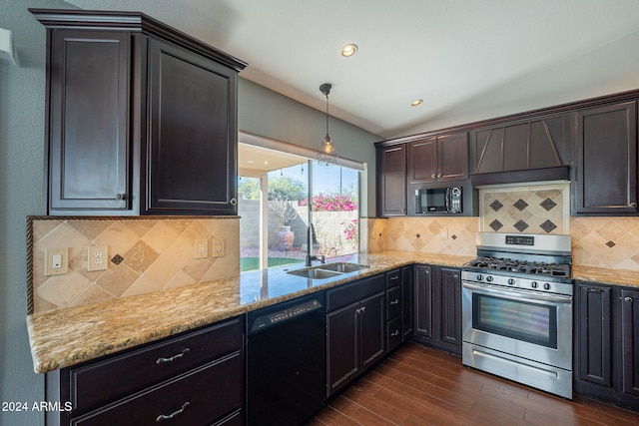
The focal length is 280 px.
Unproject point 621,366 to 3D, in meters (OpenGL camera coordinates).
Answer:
(2.33, -1.19, -2.14)

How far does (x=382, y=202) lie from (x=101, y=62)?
10.6 ft

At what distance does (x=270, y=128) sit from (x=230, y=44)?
725 mm

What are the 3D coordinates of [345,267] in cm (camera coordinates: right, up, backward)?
(28, -58, -296)

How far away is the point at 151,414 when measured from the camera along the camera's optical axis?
3.90ft

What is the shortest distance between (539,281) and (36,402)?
11.4ft

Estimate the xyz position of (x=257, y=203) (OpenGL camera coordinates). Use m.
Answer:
(-0.64, 0.10, -2.87)

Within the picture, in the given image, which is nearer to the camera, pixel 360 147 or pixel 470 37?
pixel 470 37

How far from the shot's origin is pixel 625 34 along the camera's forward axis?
2201mm

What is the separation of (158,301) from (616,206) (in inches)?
141

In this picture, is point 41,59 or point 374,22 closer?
point 41,59

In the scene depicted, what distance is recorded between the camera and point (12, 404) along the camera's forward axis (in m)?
1.33

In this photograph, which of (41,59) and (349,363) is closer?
(41,59)

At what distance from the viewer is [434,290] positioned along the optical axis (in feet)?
9.98

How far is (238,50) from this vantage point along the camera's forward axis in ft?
6.60

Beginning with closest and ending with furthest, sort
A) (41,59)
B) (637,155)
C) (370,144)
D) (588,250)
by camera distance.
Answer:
(41,59)
(637,155)
(588,250)
(370,144)

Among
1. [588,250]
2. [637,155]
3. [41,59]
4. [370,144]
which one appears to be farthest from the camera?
[370,144]

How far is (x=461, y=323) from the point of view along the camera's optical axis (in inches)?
112

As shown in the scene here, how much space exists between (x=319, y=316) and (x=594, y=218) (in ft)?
9.31

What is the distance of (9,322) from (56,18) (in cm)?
148

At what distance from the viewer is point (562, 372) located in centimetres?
229

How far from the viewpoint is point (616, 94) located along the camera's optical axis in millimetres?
2359

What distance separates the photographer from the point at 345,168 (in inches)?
142
